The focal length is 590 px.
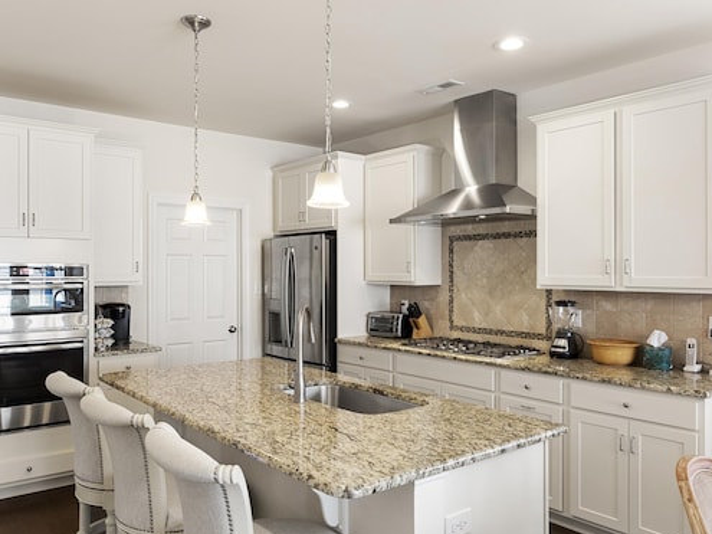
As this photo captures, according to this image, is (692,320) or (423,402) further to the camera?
(692,320)

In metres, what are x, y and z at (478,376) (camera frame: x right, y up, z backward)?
(0.76, -0.68, -3.67)

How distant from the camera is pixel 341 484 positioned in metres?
1.48

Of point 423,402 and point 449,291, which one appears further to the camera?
point 449,291

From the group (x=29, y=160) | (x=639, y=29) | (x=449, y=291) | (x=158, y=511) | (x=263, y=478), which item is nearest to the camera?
(x=158, y=511)

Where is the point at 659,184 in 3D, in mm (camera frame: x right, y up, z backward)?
(1593, 430, -3150)

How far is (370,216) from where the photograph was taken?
490 cm

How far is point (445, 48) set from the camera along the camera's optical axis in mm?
3292

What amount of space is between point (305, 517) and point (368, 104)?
3097 mm

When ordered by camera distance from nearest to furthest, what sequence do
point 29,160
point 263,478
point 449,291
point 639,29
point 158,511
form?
point 158,511
point 263,478
point 639,29
point 29,160
point 449,291

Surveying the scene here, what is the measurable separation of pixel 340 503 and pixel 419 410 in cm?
50

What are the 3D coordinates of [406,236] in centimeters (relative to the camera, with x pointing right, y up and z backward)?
(39, 24, -460)

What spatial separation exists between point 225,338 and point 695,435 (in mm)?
3648

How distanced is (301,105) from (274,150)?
1.21m

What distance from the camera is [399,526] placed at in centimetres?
172

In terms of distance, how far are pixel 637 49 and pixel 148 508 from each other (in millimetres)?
3353

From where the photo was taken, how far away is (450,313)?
15.3 ft

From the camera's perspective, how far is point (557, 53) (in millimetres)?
3387

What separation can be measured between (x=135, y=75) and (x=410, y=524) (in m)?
3.16

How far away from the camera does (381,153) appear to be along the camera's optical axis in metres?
4.76

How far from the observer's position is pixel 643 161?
10.5ft

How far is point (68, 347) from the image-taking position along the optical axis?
12.5ft

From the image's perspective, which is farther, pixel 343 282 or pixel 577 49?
pixel 343 282
